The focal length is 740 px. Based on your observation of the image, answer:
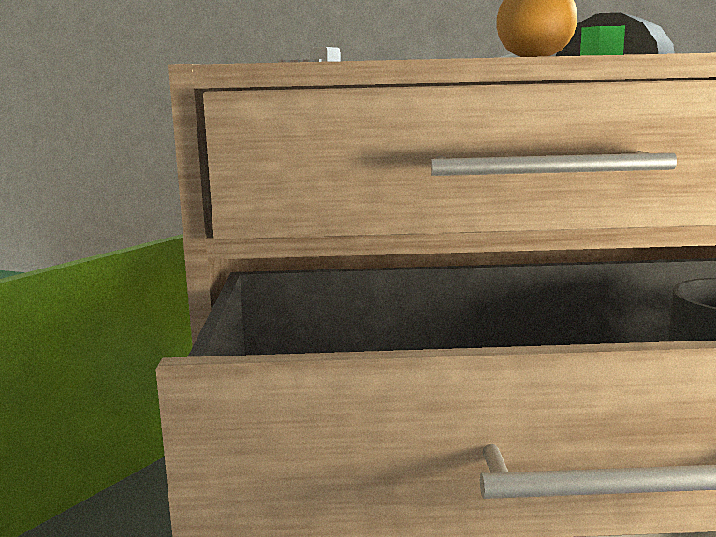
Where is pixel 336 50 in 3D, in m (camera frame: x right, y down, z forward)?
(-0.018, -0.178, 0.603)

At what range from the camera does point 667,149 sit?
503 millimetres

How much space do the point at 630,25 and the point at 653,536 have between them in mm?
516

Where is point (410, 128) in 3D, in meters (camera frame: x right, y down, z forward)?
(0.035, -0.094, 0.494)

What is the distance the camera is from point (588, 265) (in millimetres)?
570

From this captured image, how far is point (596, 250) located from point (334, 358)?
0.495 metres

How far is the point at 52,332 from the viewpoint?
1006 millimetres

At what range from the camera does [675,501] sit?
1.207ft

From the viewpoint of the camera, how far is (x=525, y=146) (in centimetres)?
50.0

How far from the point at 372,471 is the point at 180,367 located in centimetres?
10.6

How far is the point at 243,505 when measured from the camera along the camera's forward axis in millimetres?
361

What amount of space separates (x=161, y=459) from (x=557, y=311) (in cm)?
82.6

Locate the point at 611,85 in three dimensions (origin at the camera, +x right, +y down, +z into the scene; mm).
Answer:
(169, -122, 491)

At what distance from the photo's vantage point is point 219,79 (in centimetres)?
49.4

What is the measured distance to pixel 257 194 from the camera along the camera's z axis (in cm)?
50.3

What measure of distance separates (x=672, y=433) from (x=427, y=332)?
24.5 cm

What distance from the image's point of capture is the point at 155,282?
3.744ft
